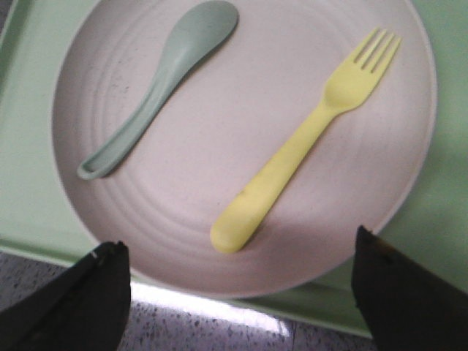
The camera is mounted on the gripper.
- the cream plate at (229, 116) from gripper fingertips: 5.2 inches
- the grey-green spoon distance (gripper tips): 6.6 inches
- the light-green tray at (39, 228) lateral position vs fingertips: left 5.2 inches
- the light-green tray along-axis offset from the gripper tips: 4.5 inches
